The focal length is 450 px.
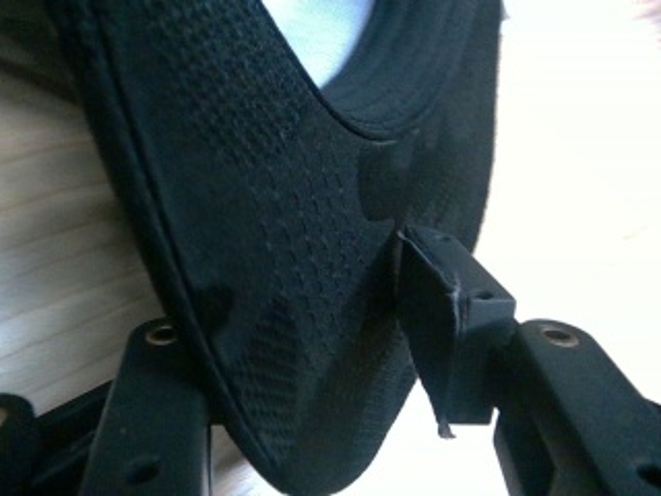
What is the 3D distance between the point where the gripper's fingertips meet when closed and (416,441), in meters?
0.06

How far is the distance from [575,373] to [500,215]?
140 mm

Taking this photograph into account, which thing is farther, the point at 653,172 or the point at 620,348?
the point at 653,172

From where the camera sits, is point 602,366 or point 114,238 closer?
point 602,366

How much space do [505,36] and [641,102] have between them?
0.361 ft

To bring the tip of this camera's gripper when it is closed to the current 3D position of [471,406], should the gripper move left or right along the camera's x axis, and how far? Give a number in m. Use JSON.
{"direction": "right", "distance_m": 0.024}

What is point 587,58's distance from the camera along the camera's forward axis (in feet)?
0.96

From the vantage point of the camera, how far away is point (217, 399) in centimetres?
6.6

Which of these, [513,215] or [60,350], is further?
[513,215]

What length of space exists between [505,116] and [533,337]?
18.3 centimetres

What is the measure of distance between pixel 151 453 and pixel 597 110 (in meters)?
0.30

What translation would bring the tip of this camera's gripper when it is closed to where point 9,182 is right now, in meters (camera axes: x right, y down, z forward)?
(-0.087, -0.025, 0.001)

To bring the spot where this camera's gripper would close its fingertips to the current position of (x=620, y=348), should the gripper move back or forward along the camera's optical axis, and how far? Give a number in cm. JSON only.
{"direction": "forward", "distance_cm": 8.0}

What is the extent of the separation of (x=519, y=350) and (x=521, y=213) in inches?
5.73

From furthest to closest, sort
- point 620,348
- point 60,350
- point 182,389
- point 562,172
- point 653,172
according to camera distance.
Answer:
point 653,172 > point 562,172 > point 620,348 > point 60,350 > point 182,389

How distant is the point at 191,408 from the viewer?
0.190ft

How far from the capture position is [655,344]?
20.5cm

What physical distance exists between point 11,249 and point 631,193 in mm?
280

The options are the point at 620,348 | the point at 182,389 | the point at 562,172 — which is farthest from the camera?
the point at 562,172

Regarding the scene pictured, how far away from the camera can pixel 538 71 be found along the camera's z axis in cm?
26.0

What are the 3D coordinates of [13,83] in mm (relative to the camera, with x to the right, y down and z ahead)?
(-95, -49, 125)

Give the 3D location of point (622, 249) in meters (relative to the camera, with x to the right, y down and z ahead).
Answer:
(0.139, 0.001, 0.225)

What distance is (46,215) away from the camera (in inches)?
4.55

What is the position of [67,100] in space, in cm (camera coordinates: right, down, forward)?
(-8.1, -4.6, 13.1)

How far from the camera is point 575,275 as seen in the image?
0.20 m

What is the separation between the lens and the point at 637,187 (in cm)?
25.4

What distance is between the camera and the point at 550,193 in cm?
21.8
